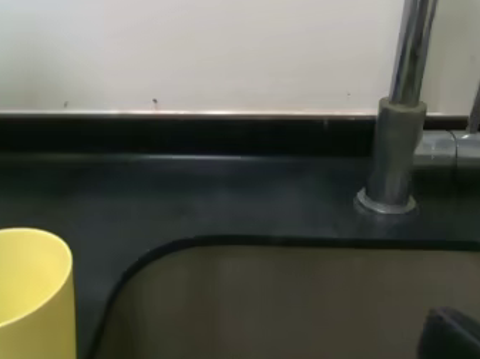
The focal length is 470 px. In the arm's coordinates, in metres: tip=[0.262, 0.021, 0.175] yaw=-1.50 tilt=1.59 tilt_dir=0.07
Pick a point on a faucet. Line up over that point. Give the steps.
Faucet: at (386, 197)
Where the gripper would land: below the picture
Offset right in the picture ≈ 0.153 m
Offset up in the picture ≈ 0.271 m
Picture right, in the arm's axes = (cos(yaw), sin(yaw)) = (cos(-1.50), sin(-1.50)) = (0.071, -0.997)
Picture up, in the arm's axes = (-sin(yaw), cos(yaw)) = (0.997, 0.071)
Move = offset right × picture right + offset up × picture up = 0.153 × (0.071, -0.997) + 0.271 × (0.997, 0.071) = (0.281, -0.133) m
New position = tip + move = (0.262, 0.021) + (0.281, -0.133) = (0.543, -0.112) m
Length of the move = √(0.281² + (-0.133)²) = 0.311 m
Already lined up (within 0.02 m)? 0.311 ≥ 0.02, so no
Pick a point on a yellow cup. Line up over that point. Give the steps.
Yellow cup: at (6, 265)
Where the gripper would land: below the picture
Offset right in the picture ≈ -0.114 m
Offset up in the picture ≈ 0.129 m
Picture right, in the arm's axes = (cos(yaw), sin(yaw)) = (cos(-1.50), sin(-1.50)) = (0.071, -0.997)
Picture up, in the arm's axes = (-sin(yaw), cos(yaw)) = (0.997, 0.071)
Move = offset right × picture right + offset up × picture up = -0.114 × (0.071, -0.997) + 0.129 × (0.997, 0.071) = (0.121, 0.123) m
New position = tip + move = (0.262, 0.021) + (0.121, 0.123) = (0.383, 0.144) m
Length of the move = √(0.121² + 0.123²) = 0.173 m
Already lined up (within 0.02 m)? 0.173 ≥ 0.02, so no
